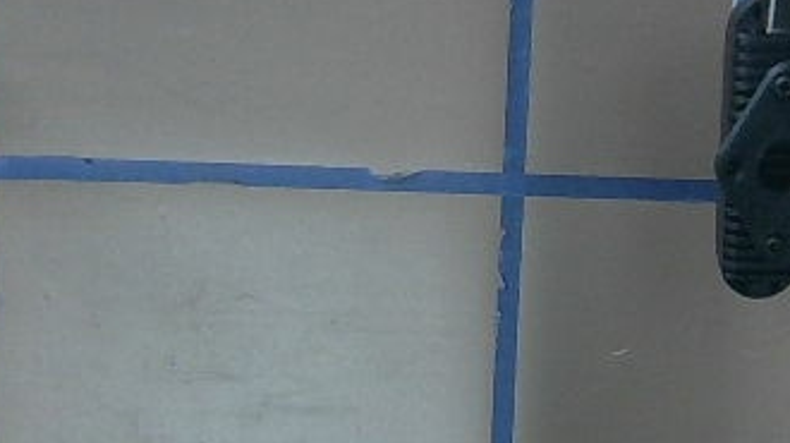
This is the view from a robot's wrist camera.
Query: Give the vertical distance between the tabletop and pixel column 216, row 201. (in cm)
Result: 0.0 cm.
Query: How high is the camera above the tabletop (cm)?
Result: 49.9 cm.
